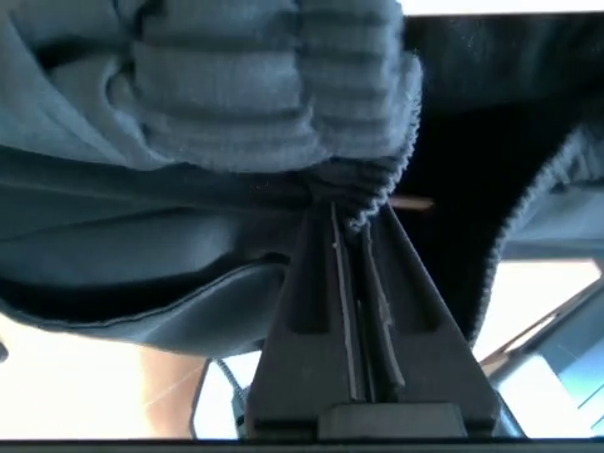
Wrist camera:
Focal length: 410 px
(1) Tell me how far it is between the spot at pixel 592,359 and the spot at pixel 59,384.
1. 393.2 centimeters 2. 118.6 centimeters 3. 216.0 centimeters
Solution: 2.
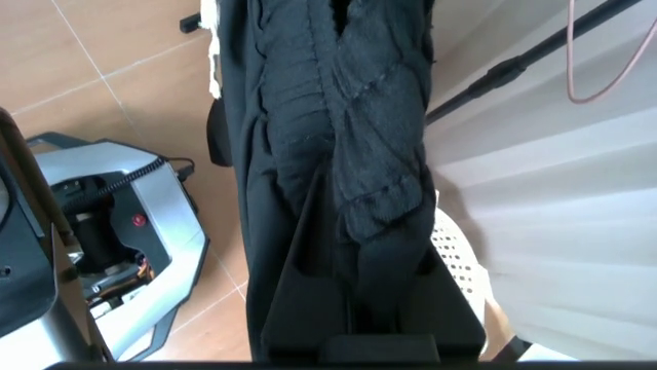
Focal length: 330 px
(2) Tell me how far it is between the spot at pixel 547,135 and the spot at pixel 589,306.
1. 82.4 centimeters 2. 54.8 centimeters 3. 123.8 centimeters
Solution: 2.
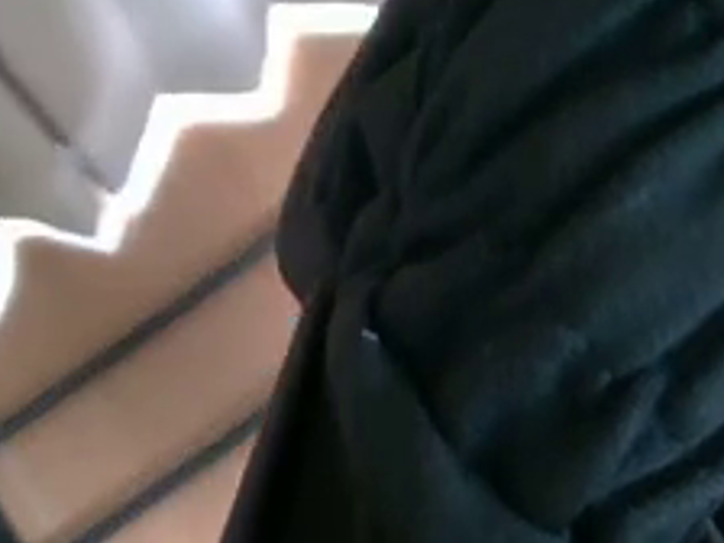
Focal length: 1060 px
(3) Tell me how far it is between the spot at pixel 37,237 and the spot at pixel 27,150.
1. 23.6 centimeters 2. 6.1 centimeters 3. 46.1 centimeters 4. 12.0 centimeters
Solution: 1.
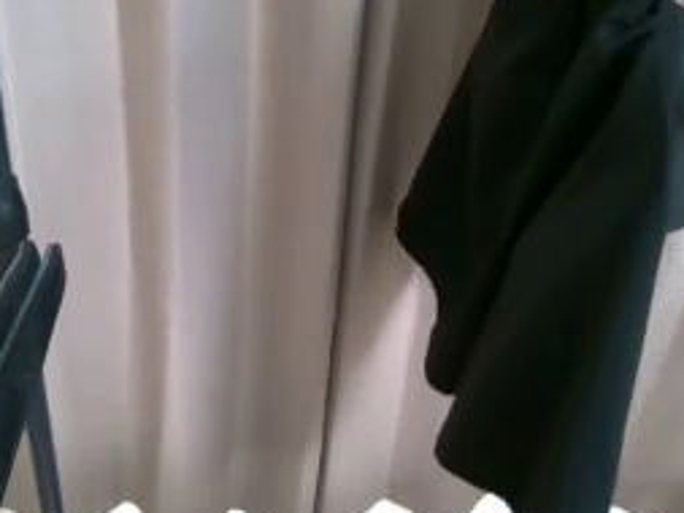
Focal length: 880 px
(4) Tell me how far it is between the spot at pixel 63,1 and the spot at pixel 228,141.
1. 61.2 centimeters 2. 36.9 centimeters 3. 101.6 centimeters 4. 22.2 centimeters
Solution: 4.
